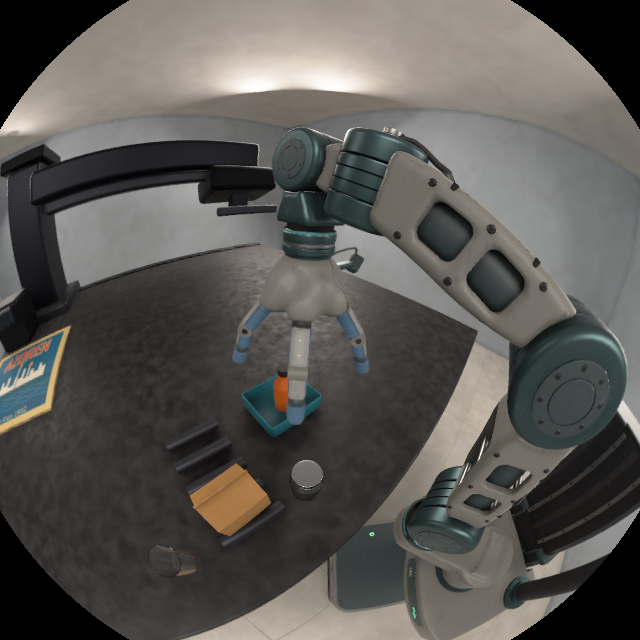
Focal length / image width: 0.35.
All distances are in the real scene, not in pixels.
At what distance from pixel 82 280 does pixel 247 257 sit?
10.332 ft

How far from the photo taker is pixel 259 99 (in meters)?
2.059

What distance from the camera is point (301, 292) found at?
0.224 metres

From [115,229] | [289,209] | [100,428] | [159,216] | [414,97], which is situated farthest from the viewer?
[159,216]

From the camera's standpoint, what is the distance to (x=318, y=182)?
17.4cm

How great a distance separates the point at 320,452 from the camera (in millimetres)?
502

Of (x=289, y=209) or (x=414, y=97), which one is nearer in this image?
(x=289, y=209)

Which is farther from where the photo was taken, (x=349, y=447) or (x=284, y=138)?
(x=349, y=447)

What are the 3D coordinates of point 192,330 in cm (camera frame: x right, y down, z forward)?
(-56.9, 4.7, 89.2)

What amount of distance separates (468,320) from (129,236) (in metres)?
5.212

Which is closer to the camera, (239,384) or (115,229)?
(239,384)

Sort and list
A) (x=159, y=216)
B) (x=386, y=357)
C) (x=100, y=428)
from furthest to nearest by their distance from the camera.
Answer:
(x=159, y=216) → (x=386, y=357) → (x=100, y=428)

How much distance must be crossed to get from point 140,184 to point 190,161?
398mm

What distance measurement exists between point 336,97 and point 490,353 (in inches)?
159.92

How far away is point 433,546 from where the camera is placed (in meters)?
0.169

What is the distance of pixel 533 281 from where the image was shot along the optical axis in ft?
0.276

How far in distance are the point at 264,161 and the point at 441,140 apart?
10.692ft

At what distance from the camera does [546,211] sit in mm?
1362

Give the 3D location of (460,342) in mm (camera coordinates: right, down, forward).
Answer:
(726, 116, 1001)

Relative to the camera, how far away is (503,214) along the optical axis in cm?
178.7

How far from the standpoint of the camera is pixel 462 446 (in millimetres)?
1264

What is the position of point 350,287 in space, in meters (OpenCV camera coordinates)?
(0.202, -0.216, 1.470)

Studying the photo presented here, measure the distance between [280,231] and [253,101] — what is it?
114.29 inches
